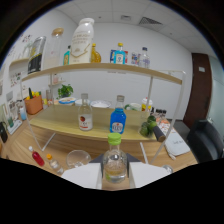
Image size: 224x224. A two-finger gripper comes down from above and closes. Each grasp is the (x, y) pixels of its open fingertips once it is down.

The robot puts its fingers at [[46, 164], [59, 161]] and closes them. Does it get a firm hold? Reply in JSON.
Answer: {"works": true}

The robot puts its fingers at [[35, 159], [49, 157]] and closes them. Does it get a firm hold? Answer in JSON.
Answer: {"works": false, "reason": "finger_hits_object"}

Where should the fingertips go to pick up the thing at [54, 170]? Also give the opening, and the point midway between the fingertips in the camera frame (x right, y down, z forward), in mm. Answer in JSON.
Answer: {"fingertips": [[46, 163], [59, 160]], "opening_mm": 52, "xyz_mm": [-190, 159, 193]}

